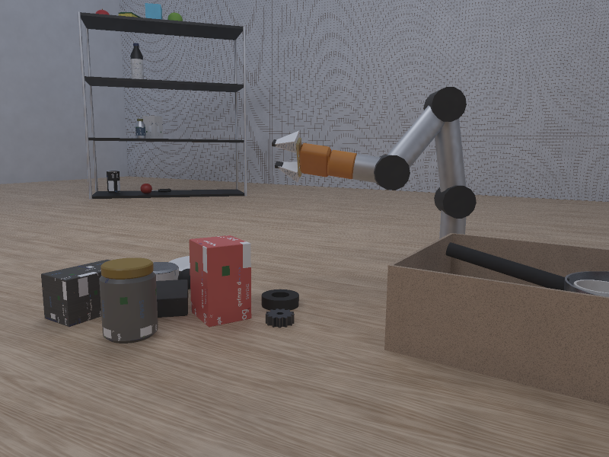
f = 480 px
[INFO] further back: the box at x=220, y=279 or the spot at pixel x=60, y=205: The spot at pixel x=60, y=205.
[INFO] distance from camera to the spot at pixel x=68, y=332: 707 millimetres.
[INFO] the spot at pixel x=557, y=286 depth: 669 millimetres.
